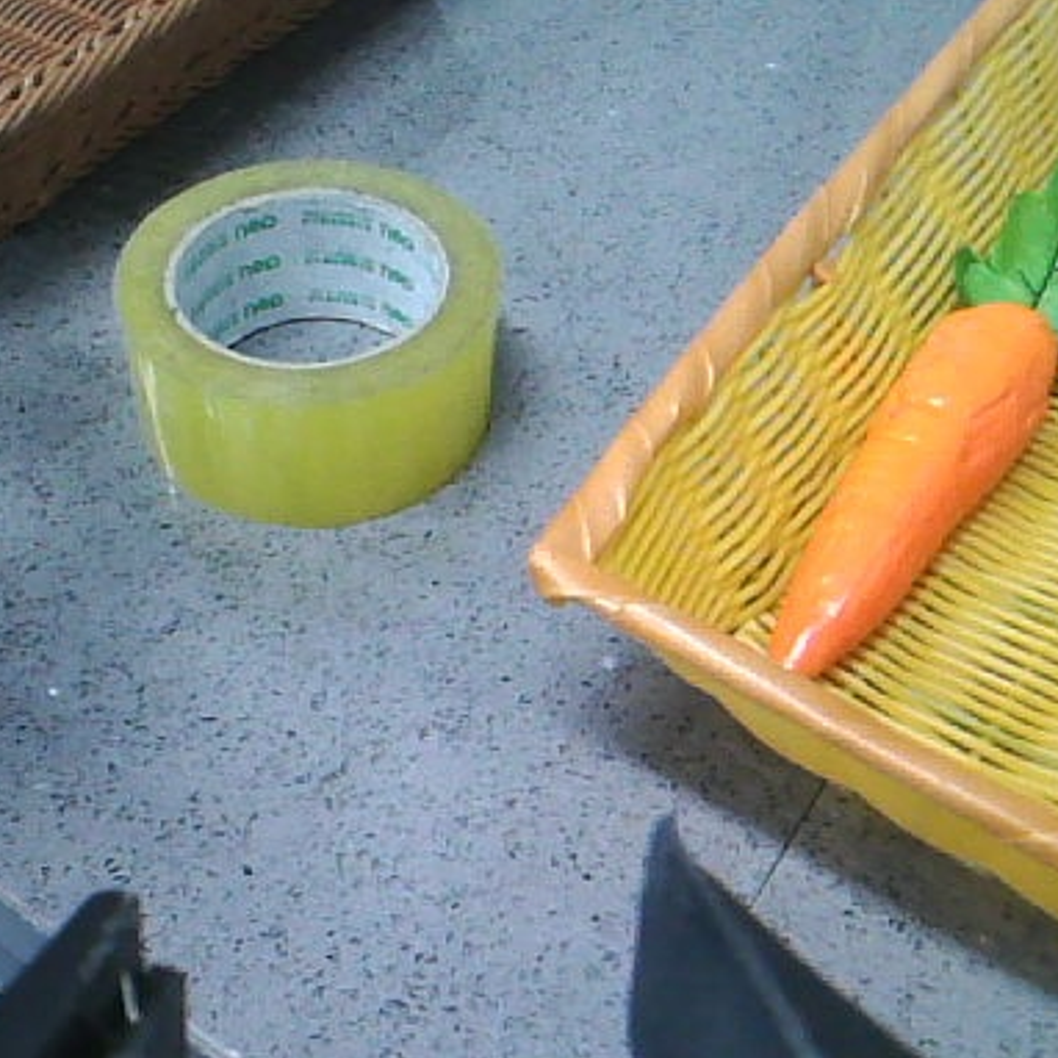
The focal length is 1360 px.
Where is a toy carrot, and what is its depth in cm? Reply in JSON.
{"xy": [962, 416], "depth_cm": 35.9}
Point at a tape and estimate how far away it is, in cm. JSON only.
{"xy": [344, 438], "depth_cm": 36.9}
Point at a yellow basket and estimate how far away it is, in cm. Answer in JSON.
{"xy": [1053, 715], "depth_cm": 34.1}
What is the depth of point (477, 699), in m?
0.357
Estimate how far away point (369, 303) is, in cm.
44.5
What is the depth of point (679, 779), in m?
0.340
